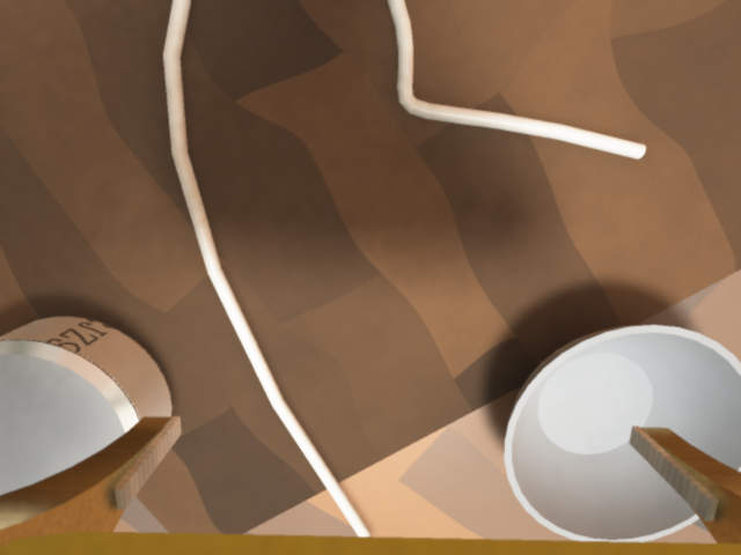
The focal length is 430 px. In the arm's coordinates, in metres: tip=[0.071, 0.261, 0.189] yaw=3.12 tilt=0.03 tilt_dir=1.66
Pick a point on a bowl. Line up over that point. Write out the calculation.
Bowl: pixel (594, 421)
Where the gripper would land: (388, 302)
Offset right in the image ≈ 0.100 m
Offset up in the image ≈ -0.057 m
Image right, in the arm's axes = (cos(yaw), sin(yaw)) = (cos(3.12), sin(3.12)) = (-1.000, 0.022)
Image up, in the arm's axes = (-sin(yaw), cos(yaw)) = (-0.022, -1.000)
Move = offset right × image right + offset up × image up = 0.100 × (-1.000, 0.022) + (-0.057) × (-0.022, -1.000) = (-0.099, 0.059) m
Goal = tip + move = (0.071, 0.261) + (-0.099, 0.059) = (-0.028, 0.320) m
Distance to move = √((-0.099)² + 0.059²) = 0.115 m
Lined up to begin with (within 0.02 m)? 0.115 ≥ 0.02, so no
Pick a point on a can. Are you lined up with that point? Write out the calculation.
Can: pixel (70, 394)
Where the gripper would land: (388, 302)
Offset right in the image ≈ -0.124 m
Offset up in the image ≈ -0.029 m
Image right, in the arm's axes = (cos(yaw), sin(yaw)) = (cos(3.12), sin(3.12)) = (-1.000, 0.022)
Image up, in the arm's axes = (-sin(yaw), cos(yaw)) = (-0.022, -1.000)
Move = offset right × image right + offset up × image up = -0.124 × (-1.000, 0.022) + (-0.029) × (-0.022, -1.000) = (0.125, 0.026) m
Goal = tip + move = (0.071, 0.261) + (0.125, 0.026) = (0.196, 0.287) m
Distance to move = √(0.125² + 0.026²) = 0.128 m
Lined up (within 0.02 m)? 0.128 ≥ 0.02, so no
